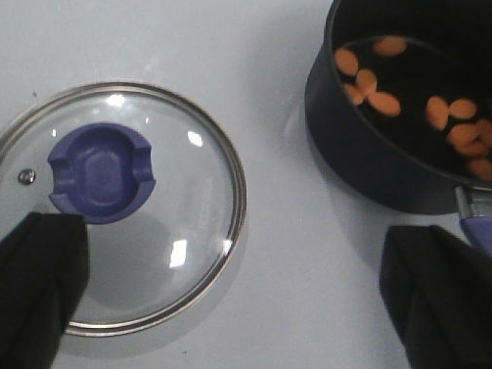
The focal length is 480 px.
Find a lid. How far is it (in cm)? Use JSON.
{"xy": [86, 153], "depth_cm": 27.9}
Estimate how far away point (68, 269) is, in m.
0.092
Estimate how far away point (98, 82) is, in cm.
34.6
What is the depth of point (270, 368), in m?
0.288
